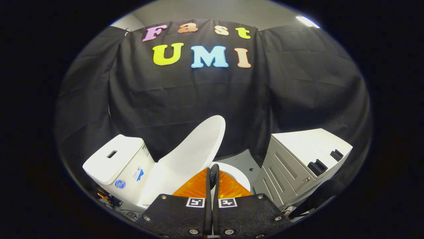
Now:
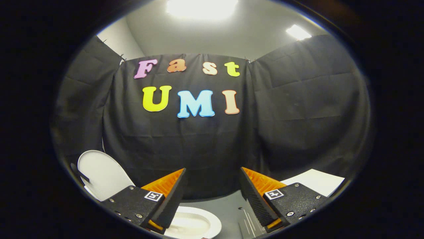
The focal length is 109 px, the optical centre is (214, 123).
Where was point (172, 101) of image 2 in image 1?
[184, 54]
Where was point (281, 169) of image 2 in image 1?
[291, 125]
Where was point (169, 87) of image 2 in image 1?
[181, 44]
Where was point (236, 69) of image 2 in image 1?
[246, 33]
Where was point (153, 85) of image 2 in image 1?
[164, 44]
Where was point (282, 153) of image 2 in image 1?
[291, 108]
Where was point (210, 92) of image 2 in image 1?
[223, 47]
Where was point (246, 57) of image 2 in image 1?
[256, 26]
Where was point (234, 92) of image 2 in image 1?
[245, 50]
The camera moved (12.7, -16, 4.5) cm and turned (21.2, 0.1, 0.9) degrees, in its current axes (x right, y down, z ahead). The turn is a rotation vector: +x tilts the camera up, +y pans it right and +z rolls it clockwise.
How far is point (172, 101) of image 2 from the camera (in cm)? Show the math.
In image 1: (184, 54)
Lens distortion: too large to triangulate
Estimated depth ≈ 102.9 cm
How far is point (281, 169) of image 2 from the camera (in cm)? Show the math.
In image 1: (291, 125)
Lens distortion: too large to triangulate
Estimated depth ≈ 79.0 cm
